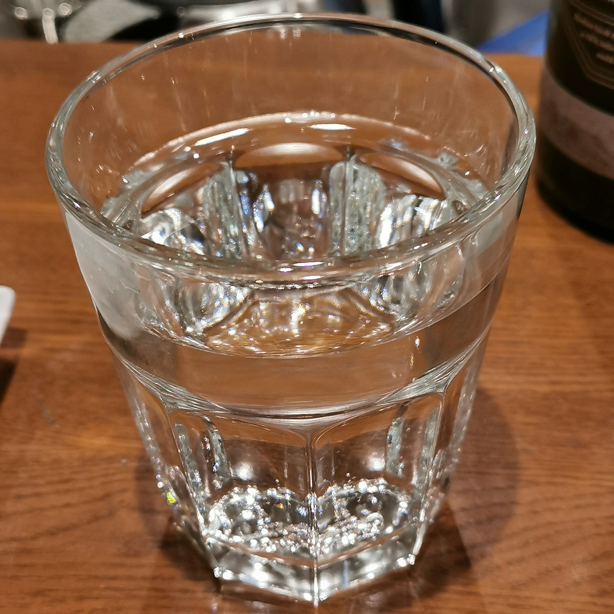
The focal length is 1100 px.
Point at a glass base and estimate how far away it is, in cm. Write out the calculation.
Pixel: (312, 571)
Edges: (213, 570), (415, 557)
Span in the image = √((415 - 213)² + (570 - 557)²) = 202 px
Real span ≈ 4.2 cm
Depth = focal length × real span / span in the image = 1100 × 4.2 / 202 = 22.9 cm
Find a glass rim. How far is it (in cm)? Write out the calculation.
Pixel: (296, 267)
Edges: (49, 175), (532, 156)
Span in the image = √((532 - 49)² + (175 - 156)²) = 483 px
Real span ≈ 8.2 cm
Depth = focal length × real span / span in the image = 1100 × 8.2 / 483 = 18.7 cm
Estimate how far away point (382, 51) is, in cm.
23.8
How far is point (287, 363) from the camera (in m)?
0.20
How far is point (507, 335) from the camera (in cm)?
27.2
